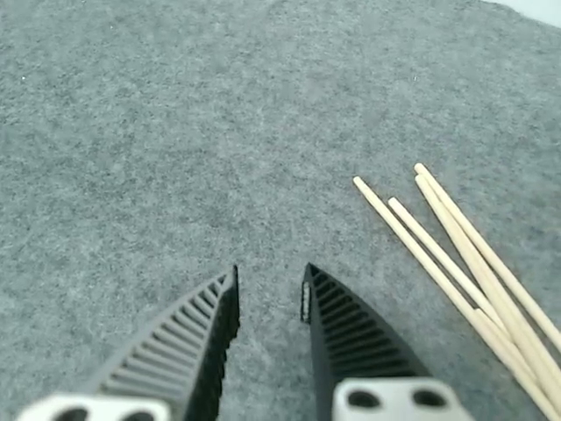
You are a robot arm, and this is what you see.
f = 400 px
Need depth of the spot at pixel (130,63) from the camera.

244 mm.

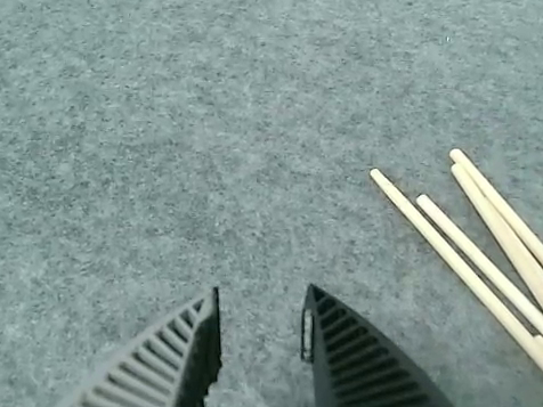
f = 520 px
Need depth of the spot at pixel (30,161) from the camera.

209 mm.

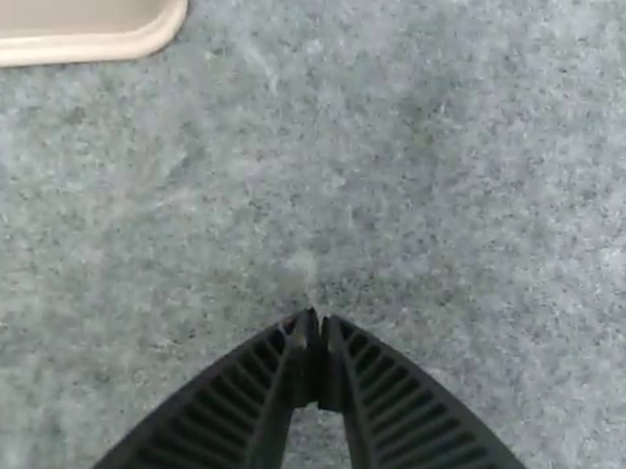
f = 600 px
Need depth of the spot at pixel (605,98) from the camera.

173 mm.

